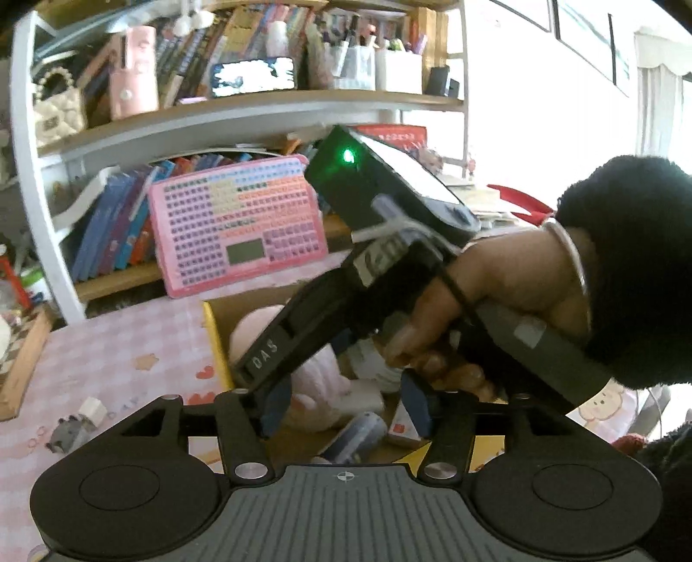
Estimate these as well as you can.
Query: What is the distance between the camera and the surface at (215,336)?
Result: Roughly 24.0 cm from the viewpoint.
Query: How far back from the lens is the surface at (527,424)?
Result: It's roughly 7.2 cm from the lens.
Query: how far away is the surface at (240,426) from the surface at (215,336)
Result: Just about 18.0 cm.
